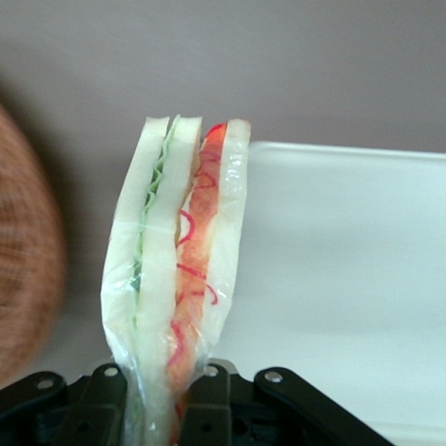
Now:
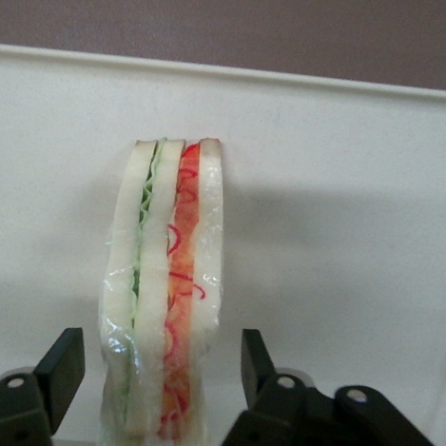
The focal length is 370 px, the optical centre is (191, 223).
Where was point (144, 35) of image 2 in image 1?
[442, 134]
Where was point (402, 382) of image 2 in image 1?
out of view
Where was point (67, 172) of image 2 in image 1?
[369, 229]
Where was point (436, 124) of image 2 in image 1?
out of view
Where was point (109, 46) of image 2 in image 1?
[416, 142]
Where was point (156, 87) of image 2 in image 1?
[445, 169]
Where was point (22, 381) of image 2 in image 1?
on the gripper
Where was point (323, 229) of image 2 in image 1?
out of view
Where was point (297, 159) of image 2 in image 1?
out of view
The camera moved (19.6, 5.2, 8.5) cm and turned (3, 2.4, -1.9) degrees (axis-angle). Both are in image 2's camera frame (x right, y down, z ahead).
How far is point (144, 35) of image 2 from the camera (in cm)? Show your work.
Same point in image 1: (442, 134)
Lens distortion: small
With the camera's turn undone = (442, 134) rotated by (-3, -2.4, 1.9) degrees = (420, 164)
Shift in x = 420 - 144 = 276 px
Pixels from centre = 420 - 191 = 229 px
Depth = (focal length * move right - pixels from centre * move ahead) / shift = (370 * 19.6 - 229 * 8.5) / 276 = (7252 - 1946.5) / 276 = 5305.5 / 276 = 19.2 cm
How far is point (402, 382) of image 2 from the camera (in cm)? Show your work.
Same point in image 1: out of view, so can't triangulate
Estimated depth: about 23.9 cm
